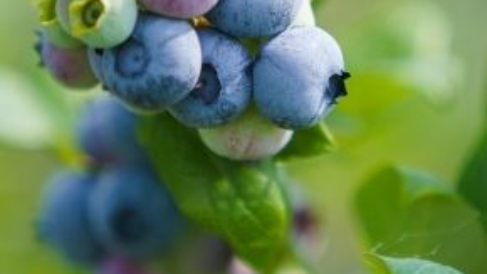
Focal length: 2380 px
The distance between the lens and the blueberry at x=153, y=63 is 14.2 inches.
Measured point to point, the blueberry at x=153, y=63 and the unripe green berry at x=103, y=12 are 0.4 inches apart.
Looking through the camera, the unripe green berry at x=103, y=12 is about 14.1 inches away.
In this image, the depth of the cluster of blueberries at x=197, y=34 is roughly 14.6 inches.
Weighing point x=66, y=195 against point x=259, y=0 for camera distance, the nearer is point x=259, y=0.
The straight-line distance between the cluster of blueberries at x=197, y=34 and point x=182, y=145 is 1.5 inches.
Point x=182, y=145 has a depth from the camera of 15.9 inches.
